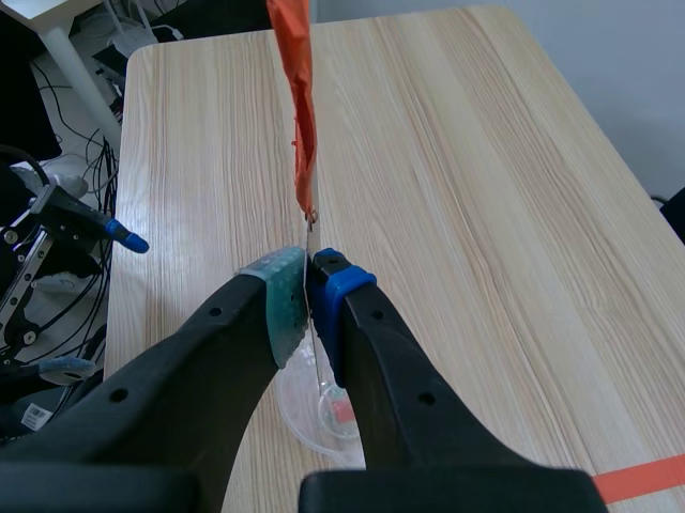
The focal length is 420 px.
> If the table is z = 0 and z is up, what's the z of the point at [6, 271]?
Roughly 9.9 cm.
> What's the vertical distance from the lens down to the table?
Roughly 38.4 cm.
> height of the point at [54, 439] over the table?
Roughly 32.4 cm.
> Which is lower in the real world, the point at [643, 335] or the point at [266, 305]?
The point at [643, 335].
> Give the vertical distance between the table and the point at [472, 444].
Roughly 32.1 cm.
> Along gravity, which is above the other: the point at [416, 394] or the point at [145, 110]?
The point at [416, 394].
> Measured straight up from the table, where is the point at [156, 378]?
Roughly 31.5 cm.
